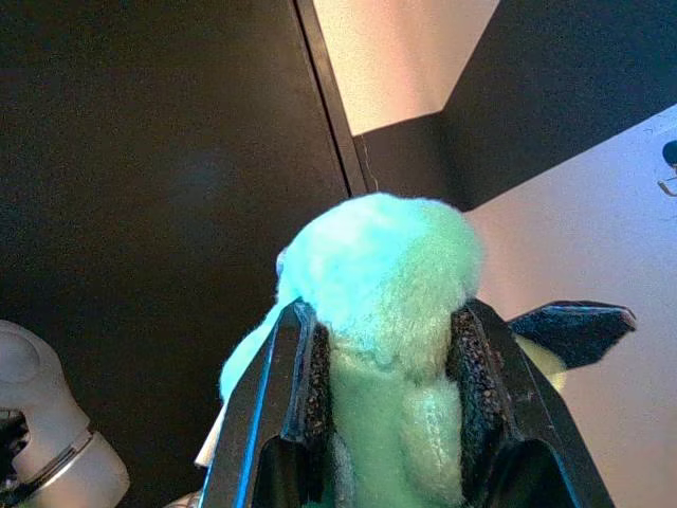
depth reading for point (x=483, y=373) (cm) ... 7.7
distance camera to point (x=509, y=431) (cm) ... 6.8
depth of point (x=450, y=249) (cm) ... 9.3
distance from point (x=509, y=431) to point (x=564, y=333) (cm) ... 4.9
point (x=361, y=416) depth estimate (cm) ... 8.3
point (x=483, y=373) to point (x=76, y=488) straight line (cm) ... 32.1
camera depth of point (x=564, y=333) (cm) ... 10.6
